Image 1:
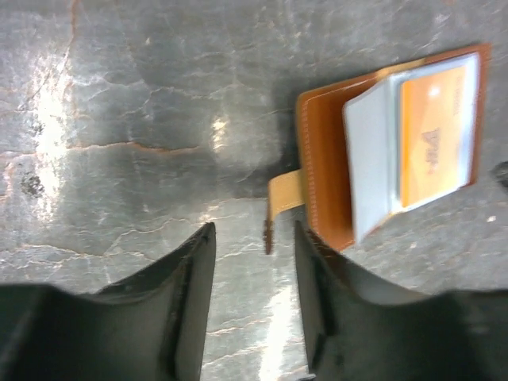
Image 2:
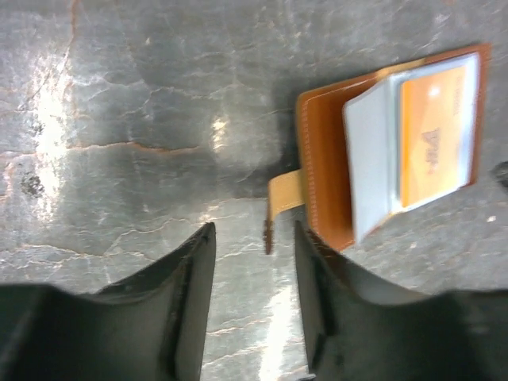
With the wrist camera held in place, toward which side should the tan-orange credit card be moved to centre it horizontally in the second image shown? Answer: left
